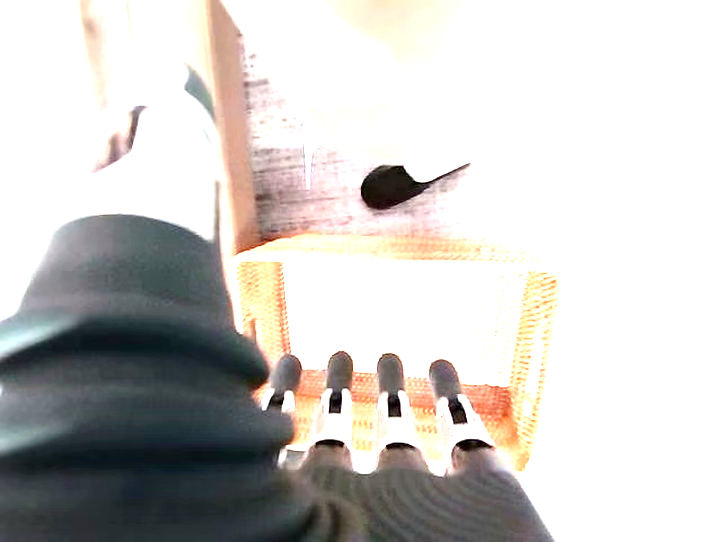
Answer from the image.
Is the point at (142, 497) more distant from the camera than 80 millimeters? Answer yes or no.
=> no
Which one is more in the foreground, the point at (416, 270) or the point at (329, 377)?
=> point at (329, 377)
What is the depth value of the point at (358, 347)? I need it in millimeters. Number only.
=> 600
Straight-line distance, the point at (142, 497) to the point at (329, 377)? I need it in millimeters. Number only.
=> 131
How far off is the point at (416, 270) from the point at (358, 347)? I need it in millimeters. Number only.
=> 175
